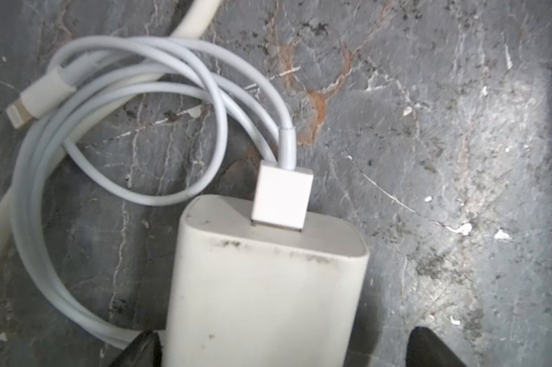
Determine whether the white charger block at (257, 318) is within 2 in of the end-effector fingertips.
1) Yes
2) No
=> 1
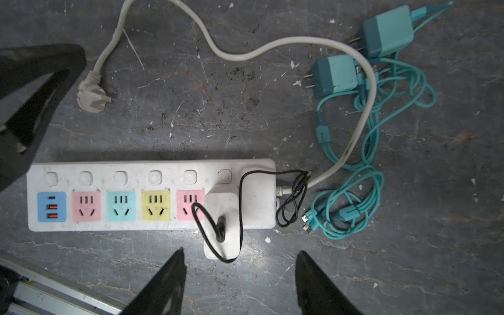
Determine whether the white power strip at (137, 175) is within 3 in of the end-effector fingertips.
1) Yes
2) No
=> 2
